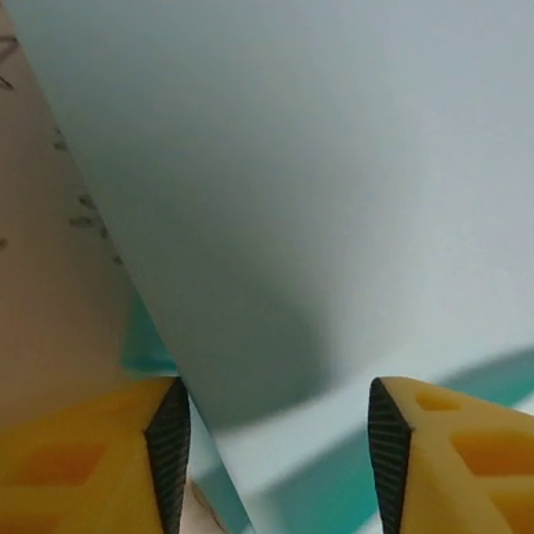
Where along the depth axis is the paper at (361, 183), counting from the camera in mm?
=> From the look of it, the paper at (361, 183) is 110 mm from the camera.
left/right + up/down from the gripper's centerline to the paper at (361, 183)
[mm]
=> The in-plane displacement between the gripper axis and the paper at (361, 183) amounts to 17 mm right and 28 mm up.
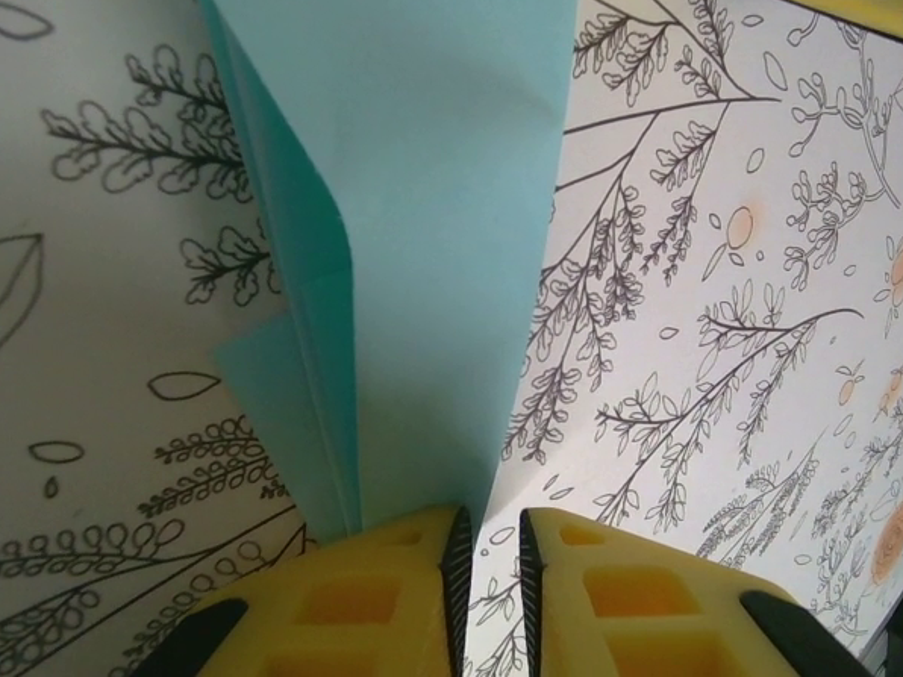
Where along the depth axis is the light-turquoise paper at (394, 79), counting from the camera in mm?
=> From the look of it, the light-turquoise paper at (394, 79) is 66 mm from the camera.
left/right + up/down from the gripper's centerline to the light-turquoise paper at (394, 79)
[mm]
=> The in-plane displacement between the gripper axis and the light-turquoise paper at (394, 79) amounts to 12 mm left and 67 mm up.
